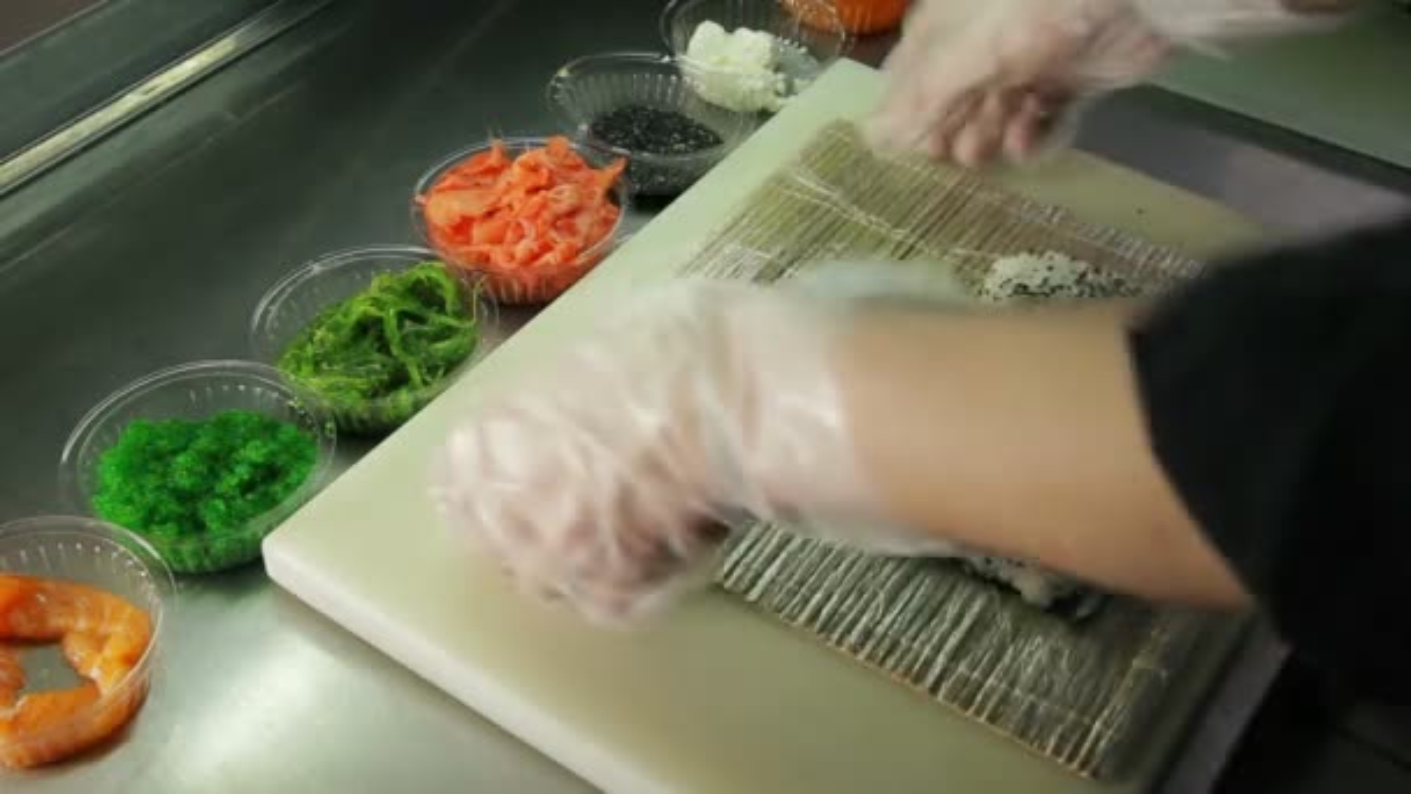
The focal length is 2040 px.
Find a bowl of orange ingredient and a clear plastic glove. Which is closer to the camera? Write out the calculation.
Bowl of orange ingredient: at (523, 214), depth ≈ 109.1 cm
Clear plastic glove: at (664, 451), depth ≈ 78.0 cm
Depths: 78.0 < 109.1
Closer: clear plastic glove
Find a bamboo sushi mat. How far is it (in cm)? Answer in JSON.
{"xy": [941, 597], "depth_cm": 94.5}
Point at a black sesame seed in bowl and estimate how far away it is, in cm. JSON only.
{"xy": [646, 119], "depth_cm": 119.4}
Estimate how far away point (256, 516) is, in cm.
95.6
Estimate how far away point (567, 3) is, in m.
1.337
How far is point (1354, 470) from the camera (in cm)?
62.1
